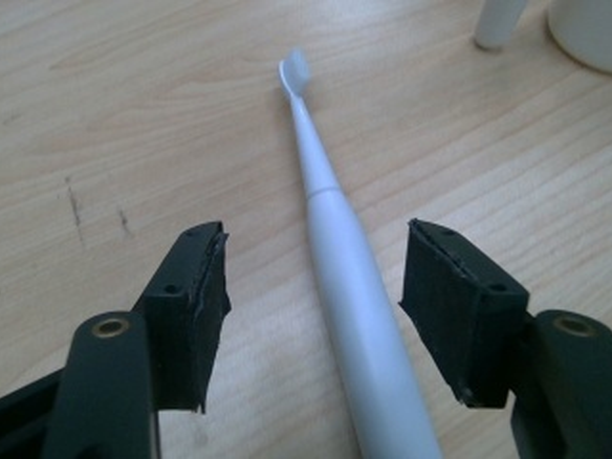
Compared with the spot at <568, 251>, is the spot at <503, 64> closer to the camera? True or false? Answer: False.
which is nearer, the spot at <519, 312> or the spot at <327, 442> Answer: spot at <519, 312>
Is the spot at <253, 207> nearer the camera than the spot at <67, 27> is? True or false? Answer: True.
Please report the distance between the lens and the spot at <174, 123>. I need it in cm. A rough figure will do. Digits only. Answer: 21
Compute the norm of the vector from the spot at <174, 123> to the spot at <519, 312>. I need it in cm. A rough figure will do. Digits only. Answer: 19
